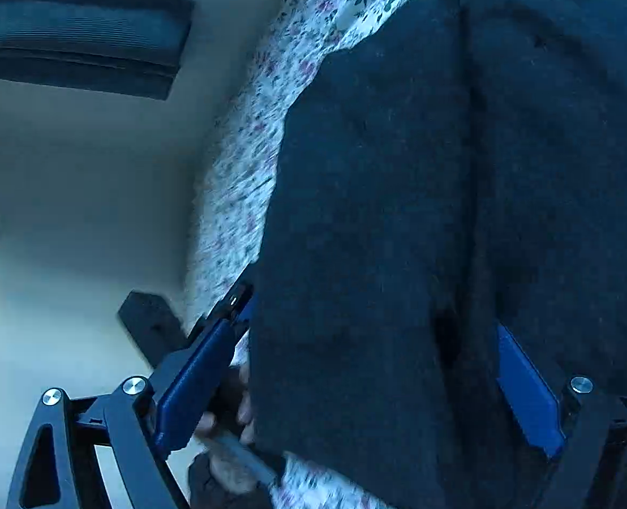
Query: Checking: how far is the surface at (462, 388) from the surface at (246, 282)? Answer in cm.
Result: 17.7 centimetres.
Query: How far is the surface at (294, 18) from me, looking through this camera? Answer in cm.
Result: 41.5 centimetres.
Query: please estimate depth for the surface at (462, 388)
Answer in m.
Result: 0.110 metres.
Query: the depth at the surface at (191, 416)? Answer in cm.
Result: 8.3 centimetres.
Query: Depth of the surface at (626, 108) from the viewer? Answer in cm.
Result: 6.7 centimetres.
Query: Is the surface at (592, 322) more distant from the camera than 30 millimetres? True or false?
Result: True.
